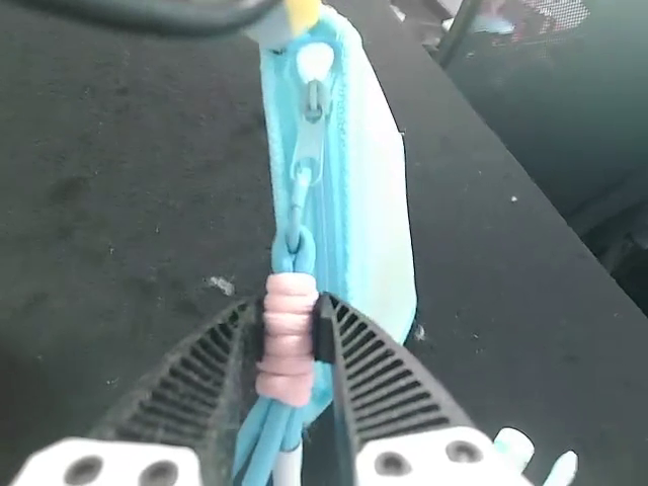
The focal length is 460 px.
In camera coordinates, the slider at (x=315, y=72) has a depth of 14 cm.
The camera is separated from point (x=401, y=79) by 49 cm.
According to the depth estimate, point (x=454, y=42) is 71 cm from the camera.
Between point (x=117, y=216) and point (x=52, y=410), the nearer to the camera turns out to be point (x=52, y=410).
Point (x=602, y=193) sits 67 cm from the camera.
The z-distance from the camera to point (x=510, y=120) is 70 cm.
